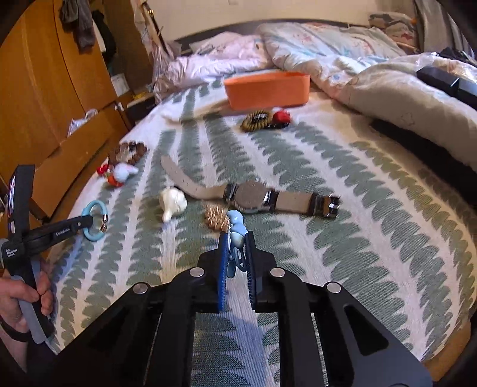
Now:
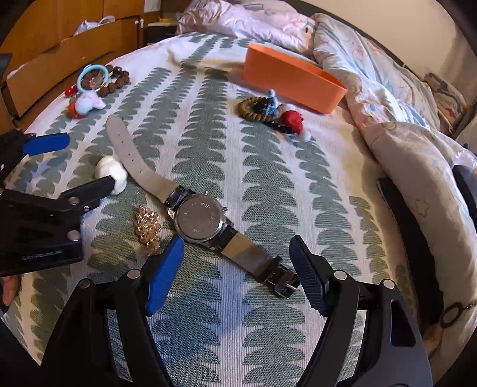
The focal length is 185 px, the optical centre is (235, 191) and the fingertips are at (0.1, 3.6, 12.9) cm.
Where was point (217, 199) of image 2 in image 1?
[257, 181]
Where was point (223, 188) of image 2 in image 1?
[257, 173]
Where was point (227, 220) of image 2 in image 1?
[269, 189]
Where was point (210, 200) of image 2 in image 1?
[253, 182]
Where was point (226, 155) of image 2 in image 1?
[249, 155]
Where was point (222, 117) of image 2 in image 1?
[234, 138]
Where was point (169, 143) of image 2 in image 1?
[206, 168]
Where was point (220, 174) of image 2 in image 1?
[251, 167]
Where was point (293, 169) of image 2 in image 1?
[298, 144]
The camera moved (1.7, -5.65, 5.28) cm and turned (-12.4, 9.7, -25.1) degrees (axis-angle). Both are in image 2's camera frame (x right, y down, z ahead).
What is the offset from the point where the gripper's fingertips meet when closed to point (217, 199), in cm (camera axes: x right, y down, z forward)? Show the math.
Match in image 1: (257, 181)
Lens distortion: small
Without the rotation = (257, 181) rotated by (12.4, -9.7, 25.1) degrees = (238, 145)
Shift in y = 145 - 199 = -54 px
Pixels from centre = 145 - 191 = -46 px
Depth = (focal length × move down - pixels from centre × move ahead) / shift = (185 × (-5.65) - (-46) × 5.28) / (-54) = (-1045.25 - (-242.88)) / (-54) = -802.37 / (-54) = 14.9 cm
Right of the camera = (x - centre x) × depth / focal length = (217 - 235) × 14.9 / 185 = -1.4 cm
Down from the camera = (y - centre y) × depth / focal length = (199 - 191) × 14.9 / 185 = 0.6 cm
Offset = (right, down, depth) - fingertips = (-1.4, 0.6, 14.9) - (0.1, 3.6, 12.9) = (-1.5, -3.0, 2.0) cm
Between the fingers? no
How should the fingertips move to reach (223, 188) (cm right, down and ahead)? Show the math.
Match in image 1: (257, 173)
Lens distortion: small
Without the rotation = (257, 173) rotated by (12.4, -9.7, 25.1) degrees = (241, 137)
Shift in y = 137 - 188 = -51 px
Pixels from centre = 137 - 191 = -54 px
Depth = (focal length × move down - pixels from centre × move ahead) / shift = (185 × (-5.65) - (-54) × 5.28) / (-51) = (-1045.25 - (-285.12)) / (-51) = -760.13 / (-51) = 14.9 cm
Right of the camera = (x - centre x) × depth / focal length = (223 - 235) × 14.9 / 185 = -1.0 cm
Down from the camera = (y - centre y) × depth / focal length = (188 - 191) × 14.9 / 185 = -0.2 cm
Offset = (right, down, depth) - fingertips = (-1.0, -0.2, 14.9) - (0.1, 3.6, 12.9) = (-1.1, -3.8, 2.0) cm
Between the fingers? no
